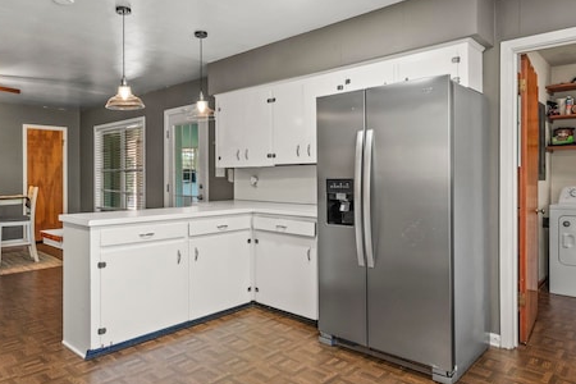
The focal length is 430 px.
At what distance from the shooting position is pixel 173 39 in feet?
12.5

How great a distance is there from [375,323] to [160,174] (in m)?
4.17

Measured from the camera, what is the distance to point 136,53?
418 centimetres

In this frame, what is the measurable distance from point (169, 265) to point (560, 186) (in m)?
4.28

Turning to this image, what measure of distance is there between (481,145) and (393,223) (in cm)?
85

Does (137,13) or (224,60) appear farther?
(224,60)

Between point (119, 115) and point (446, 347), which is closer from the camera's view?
point (446, 347)

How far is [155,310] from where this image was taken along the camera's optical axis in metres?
3.06

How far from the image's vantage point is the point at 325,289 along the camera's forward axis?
10.0 ft

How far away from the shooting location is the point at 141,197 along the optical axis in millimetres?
6563

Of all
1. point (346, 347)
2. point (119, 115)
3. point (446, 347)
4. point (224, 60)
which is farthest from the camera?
point (119, 115)

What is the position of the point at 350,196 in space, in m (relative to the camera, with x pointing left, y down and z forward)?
(-0.40, 0.02, 2.93)

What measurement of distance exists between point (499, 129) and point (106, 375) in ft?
9.75

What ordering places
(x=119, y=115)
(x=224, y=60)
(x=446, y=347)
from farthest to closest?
1. (x=119, y=115)
2. (x=224, y=60)
3. (x=446, y=347)

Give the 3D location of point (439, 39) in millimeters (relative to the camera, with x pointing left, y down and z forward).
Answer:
(-1015, -1036, 2967)

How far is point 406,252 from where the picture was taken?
8.77 ft

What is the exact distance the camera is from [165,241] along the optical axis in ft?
10.1

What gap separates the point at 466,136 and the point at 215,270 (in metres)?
2.06

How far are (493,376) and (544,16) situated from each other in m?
2.29

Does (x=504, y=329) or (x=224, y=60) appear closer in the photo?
(x=504, y=329)

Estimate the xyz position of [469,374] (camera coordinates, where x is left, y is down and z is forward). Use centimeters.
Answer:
(-105, 106, 272)

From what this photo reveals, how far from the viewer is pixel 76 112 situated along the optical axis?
25.0 ft

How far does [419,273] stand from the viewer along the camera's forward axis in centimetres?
263
